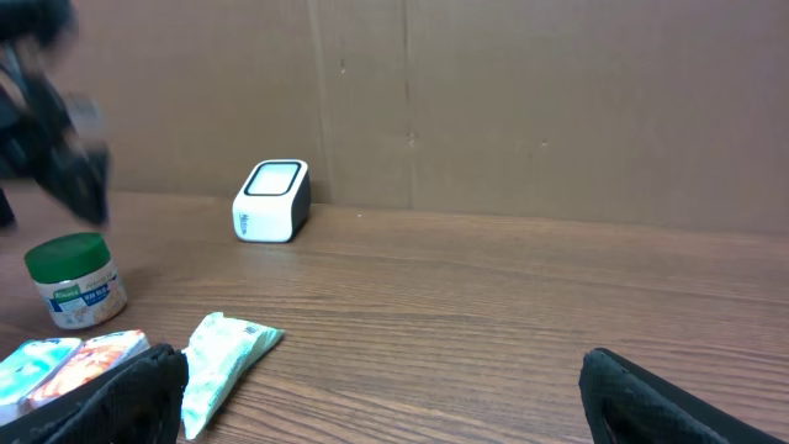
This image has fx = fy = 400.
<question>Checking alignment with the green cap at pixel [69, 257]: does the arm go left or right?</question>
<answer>Left.</answer>
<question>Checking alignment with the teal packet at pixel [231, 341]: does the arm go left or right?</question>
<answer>Left.</answer>
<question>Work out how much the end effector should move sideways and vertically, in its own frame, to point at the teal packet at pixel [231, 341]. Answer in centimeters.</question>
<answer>Left by 14.0cm and down by 16.9cm.</answer>
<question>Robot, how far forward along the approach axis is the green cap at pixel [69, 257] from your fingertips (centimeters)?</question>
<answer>Approx. 26.2cm.</answer>
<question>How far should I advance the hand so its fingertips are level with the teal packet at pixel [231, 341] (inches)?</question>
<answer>Approx. 7.8in.</answer>
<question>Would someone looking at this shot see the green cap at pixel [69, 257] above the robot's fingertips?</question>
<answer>Yes.</answer>
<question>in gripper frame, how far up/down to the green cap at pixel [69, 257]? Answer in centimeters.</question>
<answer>Down by 12.2cm.</answer>
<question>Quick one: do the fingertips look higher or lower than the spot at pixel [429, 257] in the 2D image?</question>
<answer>Lower.</answer>
